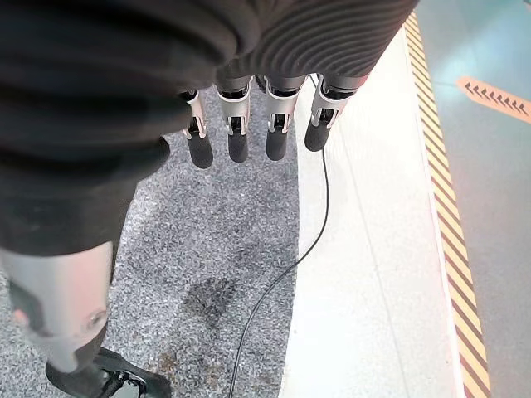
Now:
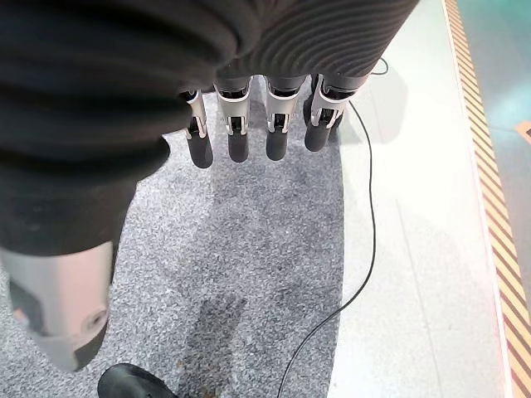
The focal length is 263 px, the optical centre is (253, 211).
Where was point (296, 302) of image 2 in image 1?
[254, 260]
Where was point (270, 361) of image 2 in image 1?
[231, 319]
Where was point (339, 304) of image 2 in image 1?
[296, 258]
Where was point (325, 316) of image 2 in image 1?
[283, 270]
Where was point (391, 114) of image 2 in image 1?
hidden
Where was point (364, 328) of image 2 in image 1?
[320, 278]
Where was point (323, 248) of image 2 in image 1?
[279, 207]
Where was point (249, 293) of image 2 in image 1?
[206, 257]
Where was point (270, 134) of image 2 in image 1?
on the gripper
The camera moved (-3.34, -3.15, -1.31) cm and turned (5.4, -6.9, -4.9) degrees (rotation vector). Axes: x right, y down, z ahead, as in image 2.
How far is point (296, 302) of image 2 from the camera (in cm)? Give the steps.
In image 1: (254, 260)
Lens distortion: small
Corrected for the turn = (254, 260) rotated by (-5.4, 6.9, 4.9) degrees = (281, 288)
Parallax in x = 281 − 296 = -15 px
Pixels from centre = 281 − 253 = 28 px
Depth = (focal length × move right − pixels from centre × move ahead) ÷ parallax = (263 × (-3.34) − 28 × (-1.31)) ÷ (-15) = (-878.42 − (-36.68)) ÷ (-15) = -841.74 ÷ (-15) = 56.1 cm
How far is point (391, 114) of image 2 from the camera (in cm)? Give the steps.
In image 1: hidden, so can't triangulate
Estimated depth ≈ 96.2 cm
